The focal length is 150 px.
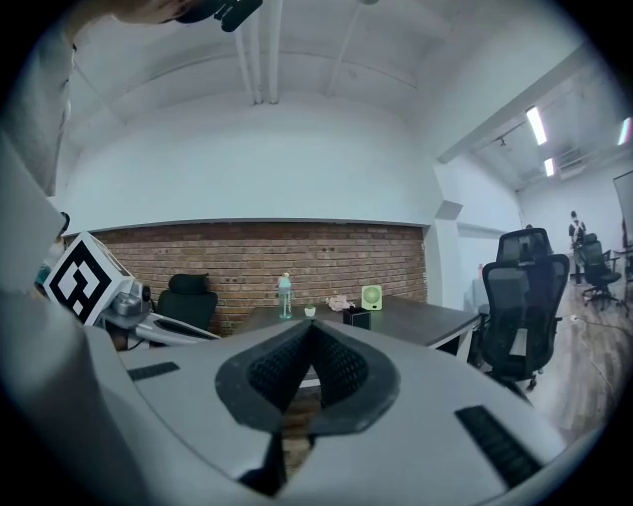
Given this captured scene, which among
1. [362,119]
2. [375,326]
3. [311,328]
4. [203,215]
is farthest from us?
[362,119]

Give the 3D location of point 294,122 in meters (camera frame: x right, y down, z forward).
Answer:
(-0.217, -1.291, 1.198)

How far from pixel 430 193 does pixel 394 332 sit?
146.9cm

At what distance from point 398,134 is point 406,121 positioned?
368 mm

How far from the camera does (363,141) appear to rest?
4.311 ft

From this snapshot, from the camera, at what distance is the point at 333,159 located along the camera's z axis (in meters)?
1.22

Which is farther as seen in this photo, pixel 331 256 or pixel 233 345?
pixel 331 256

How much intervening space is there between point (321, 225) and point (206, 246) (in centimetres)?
99.1

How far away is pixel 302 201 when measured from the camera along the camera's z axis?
1.13 meters

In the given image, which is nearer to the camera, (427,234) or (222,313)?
(222,313)

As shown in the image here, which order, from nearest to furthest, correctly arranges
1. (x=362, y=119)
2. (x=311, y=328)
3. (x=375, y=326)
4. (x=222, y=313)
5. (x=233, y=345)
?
1. (x=233, y=345)
2. (x=311, y=328)
3. (x=375, y=326)
4. (x=222, y=313)
5. (x=362, y=119)

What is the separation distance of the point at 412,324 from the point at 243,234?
4.230 feet

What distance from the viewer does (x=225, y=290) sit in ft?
3.56

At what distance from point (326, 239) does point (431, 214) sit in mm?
1147

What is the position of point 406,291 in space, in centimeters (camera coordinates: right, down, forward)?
(90.5, 39.2, 137.2)

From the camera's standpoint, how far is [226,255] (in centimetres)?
111.4

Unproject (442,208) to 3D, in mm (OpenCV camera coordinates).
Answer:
(1275, -441, 1230)

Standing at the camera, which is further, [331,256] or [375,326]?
[331,256]

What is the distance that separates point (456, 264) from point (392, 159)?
1.33 m

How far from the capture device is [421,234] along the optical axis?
1.48 meters

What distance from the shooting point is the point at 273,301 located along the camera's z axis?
1146 millimetres

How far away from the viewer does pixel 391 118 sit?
4.825ft

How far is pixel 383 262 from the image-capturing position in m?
1.35
